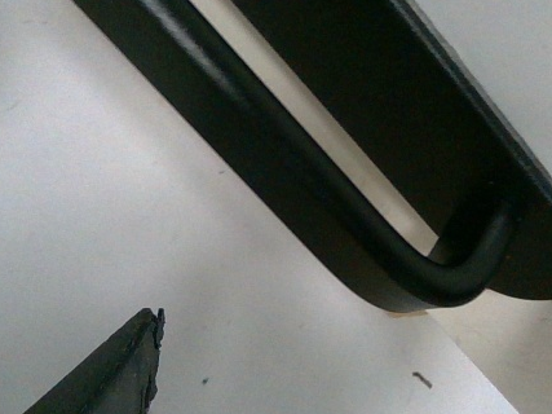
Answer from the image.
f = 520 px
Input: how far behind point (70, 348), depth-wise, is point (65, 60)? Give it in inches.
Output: Approximately 1.2 in.
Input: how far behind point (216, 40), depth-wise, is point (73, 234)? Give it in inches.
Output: Approximately 5.4 in.
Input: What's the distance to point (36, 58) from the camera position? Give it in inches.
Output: Approximately 9.0 in.
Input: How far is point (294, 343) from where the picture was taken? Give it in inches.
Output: Approximately 9.9 in.
